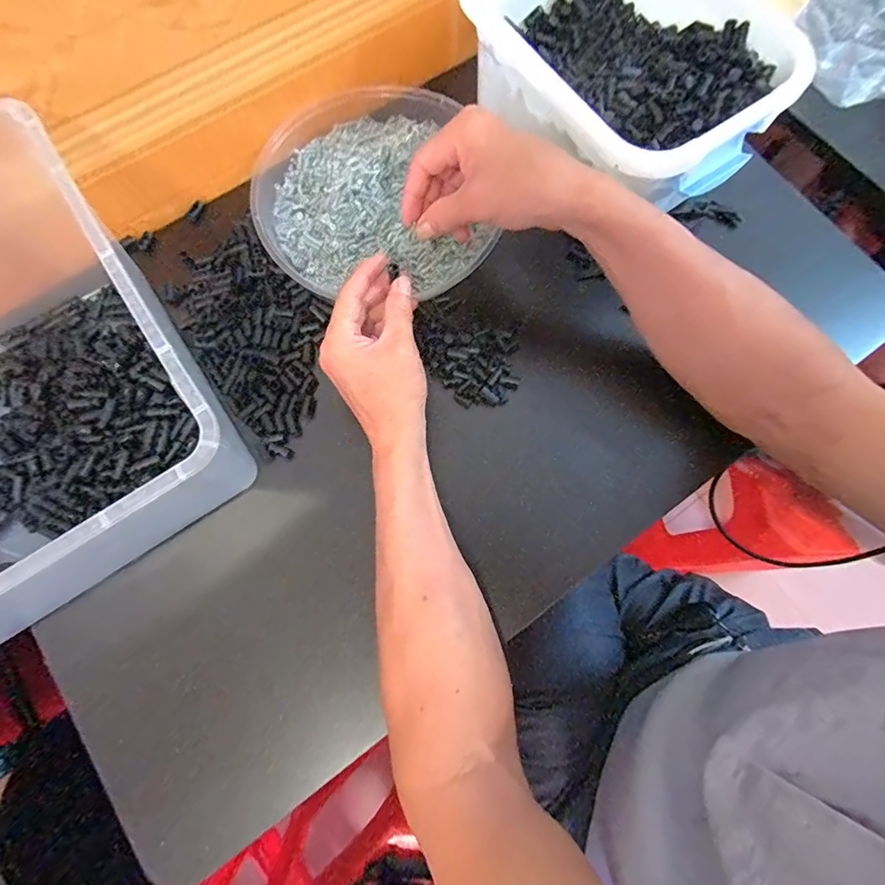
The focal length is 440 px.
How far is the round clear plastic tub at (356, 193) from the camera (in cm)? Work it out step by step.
Edge pixels: (255, 230), (500, 232)
True size ≈ 23.2 cm
Apparent size = sqrt((500 - 255)^2 + (232 - 230)^2) = 245 px
Distance from the camera = focal length * true size / apparent size = 440 * 23.2 / 245 = 41.7 cm
